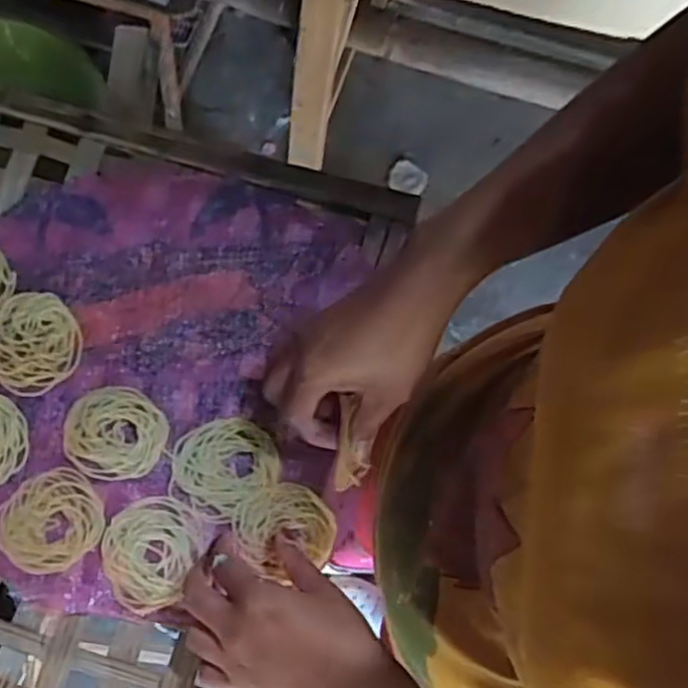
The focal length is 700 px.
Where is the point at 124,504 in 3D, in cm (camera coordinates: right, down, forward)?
(-15.0, 11.0, 45.1)

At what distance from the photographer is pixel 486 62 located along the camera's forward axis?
1.31 meters

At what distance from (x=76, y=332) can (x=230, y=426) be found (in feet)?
0.43

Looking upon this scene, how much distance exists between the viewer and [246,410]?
493 mm

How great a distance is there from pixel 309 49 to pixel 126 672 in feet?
3.14

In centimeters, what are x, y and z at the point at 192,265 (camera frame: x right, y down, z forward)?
(-11.5, -5.6, 52.2)

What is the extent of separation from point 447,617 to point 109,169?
1.328 ft

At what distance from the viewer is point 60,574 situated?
426mm

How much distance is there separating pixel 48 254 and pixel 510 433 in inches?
13.90

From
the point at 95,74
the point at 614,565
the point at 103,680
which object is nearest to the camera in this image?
the point at 614,565

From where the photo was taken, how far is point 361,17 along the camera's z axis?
1.31 metres

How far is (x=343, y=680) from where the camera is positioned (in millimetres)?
358

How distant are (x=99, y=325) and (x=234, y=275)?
105 mm

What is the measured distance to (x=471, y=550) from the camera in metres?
0.42

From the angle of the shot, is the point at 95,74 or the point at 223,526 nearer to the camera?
the point at 223,526

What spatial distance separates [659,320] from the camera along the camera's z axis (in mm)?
290

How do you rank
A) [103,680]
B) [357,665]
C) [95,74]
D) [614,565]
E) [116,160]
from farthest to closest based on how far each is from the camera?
[95,74] > [116,160] > [103,680] > [357,665] > [614,565]

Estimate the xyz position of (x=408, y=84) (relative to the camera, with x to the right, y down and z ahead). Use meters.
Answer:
(0.121, -0.540, 1.675)

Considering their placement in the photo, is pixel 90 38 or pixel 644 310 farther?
pixel 90 38

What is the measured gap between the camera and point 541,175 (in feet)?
1.41

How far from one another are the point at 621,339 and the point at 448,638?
0.21m

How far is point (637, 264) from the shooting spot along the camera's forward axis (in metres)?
0.32

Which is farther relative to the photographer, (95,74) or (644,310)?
(95,74)
